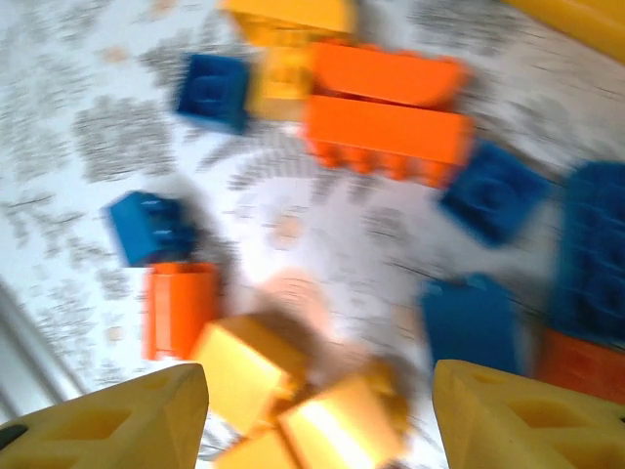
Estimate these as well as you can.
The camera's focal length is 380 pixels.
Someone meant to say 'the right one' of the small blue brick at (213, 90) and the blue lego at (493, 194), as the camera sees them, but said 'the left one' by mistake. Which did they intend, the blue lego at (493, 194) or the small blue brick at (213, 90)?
the blue lego
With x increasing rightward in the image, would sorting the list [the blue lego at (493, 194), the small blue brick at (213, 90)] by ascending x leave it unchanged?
no
